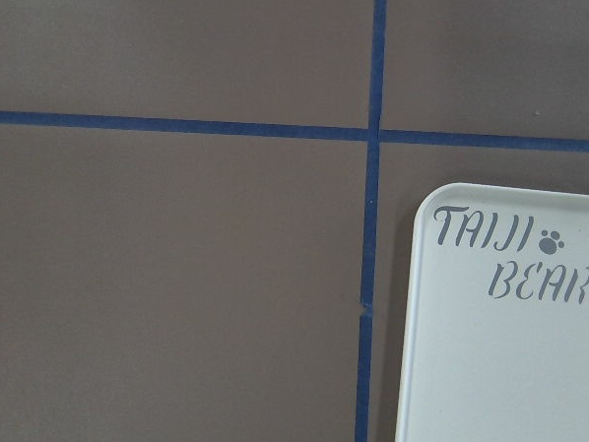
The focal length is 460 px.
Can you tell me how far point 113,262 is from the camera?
14.00 inches

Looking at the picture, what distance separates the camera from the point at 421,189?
1.175 feet

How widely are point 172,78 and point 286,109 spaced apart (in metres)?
0.09

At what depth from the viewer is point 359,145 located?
14.10 inches

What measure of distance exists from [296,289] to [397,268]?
8.0cm

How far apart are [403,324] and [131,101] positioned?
27.4 centimetres

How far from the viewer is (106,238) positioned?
35.6cm

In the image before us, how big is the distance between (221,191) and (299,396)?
0.559 feet

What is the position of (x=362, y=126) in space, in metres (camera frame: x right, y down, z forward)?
(0.054, -0.074, 0.358)

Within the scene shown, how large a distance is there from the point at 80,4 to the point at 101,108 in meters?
0.08

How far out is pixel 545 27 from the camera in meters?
0.36

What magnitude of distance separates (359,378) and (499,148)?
211 millimetres

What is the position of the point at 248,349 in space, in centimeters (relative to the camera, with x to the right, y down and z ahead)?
(-3.6, 10.0, 35.6)

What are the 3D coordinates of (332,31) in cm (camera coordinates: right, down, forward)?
(3.0, -14.8, 35.8)

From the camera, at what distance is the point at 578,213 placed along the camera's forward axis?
0.36m

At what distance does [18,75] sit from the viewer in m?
0.35

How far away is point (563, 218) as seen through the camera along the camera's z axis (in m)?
0.36

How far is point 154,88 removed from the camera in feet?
1.17
